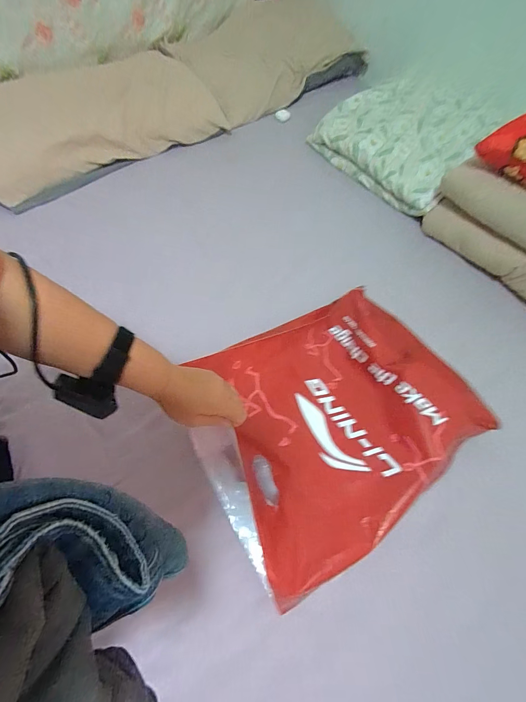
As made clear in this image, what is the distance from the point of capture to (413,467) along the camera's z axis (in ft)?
1.591

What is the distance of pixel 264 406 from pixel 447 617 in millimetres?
429

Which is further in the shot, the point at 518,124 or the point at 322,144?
the point at 322,144

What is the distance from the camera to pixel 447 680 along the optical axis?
0.439 m

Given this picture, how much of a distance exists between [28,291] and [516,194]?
888mm

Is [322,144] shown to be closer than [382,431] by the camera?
No

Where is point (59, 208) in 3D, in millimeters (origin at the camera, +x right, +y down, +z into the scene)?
(-548, -384, 841)

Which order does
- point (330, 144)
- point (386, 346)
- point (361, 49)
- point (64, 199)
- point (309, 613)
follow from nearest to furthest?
point (309, 613)
point (386, 346)
point (64, 199)
point (330, 144)
point (361, 49)

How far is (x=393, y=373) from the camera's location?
21.74 inches

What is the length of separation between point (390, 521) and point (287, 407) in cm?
23.1

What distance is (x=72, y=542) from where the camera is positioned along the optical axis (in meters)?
0.211

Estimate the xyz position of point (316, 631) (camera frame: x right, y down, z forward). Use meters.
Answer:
(0.079, 0.416, 0.463)

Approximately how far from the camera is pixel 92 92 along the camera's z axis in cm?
87.5

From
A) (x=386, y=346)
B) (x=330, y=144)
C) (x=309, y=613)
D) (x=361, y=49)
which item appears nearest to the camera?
(x=309, y=613)

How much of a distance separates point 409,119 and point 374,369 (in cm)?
78.3

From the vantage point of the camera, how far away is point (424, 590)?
506mm

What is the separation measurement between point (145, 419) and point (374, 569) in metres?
0.465

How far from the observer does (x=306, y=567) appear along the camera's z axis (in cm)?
42.6

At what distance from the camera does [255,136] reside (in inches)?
39.54

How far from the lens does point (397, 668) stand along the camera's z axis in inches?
17.51

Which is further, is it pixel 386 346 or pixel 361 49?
pixel 361 49

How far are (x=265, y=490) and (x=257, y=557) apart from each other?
0.431 feet

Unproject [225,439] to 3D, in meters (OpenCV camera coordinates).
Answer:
(-0.065, 0.154, 0.546)
